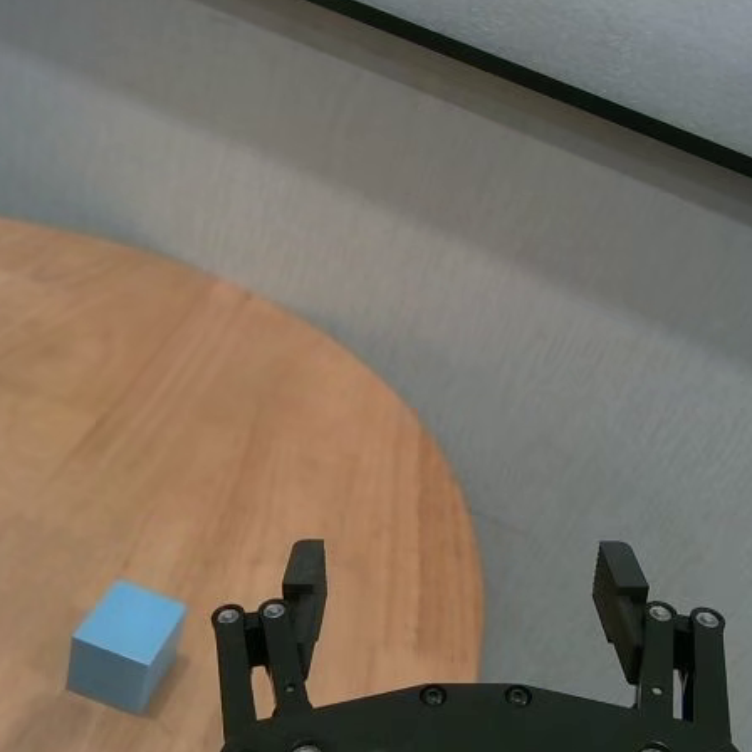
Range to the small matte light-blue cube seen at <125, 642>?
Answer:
24 centimeters
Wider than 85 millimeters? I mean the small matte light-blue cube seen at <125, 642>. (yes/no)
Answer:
No
